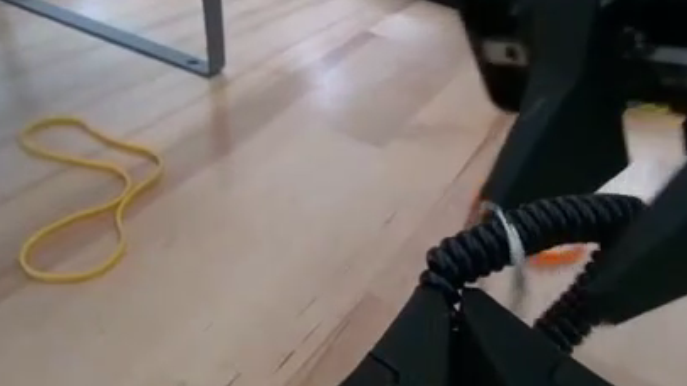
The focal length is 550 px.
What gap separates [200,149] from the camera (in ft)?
0.99

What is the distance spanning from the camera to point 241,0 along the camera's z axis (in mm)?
485

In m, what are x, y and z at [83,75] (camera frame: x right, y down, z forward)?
(-0.158, -0.072, 0.358)

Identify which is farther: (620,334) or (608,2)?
(620,334)

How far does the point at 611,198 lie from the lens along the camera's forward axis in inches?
4.21

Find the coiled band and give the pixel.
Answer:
(459, 264)

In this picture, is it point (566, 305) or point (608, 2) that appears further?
point (608, 2)

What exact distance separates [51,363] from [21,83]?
0.688 feet

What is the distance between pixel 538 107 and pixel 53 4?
412 millimetres

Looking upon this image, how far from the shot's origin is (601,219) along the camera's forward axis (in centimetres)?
10.4

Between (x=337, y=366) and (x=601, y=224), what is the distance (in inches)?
4.84

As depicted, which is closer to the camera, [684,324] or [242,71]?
[684,324]

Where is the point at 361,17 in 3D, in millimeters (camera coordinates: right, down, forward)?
(17, -151, 484)

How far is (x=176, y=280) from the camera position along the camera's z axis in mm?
228

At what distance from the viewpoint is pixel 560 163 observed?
0.460ft

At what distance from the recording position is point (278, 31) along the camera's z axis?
1.456ft

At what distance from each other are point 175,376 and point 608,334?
0.17m

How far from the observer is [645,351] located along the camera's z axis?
21.3 cm
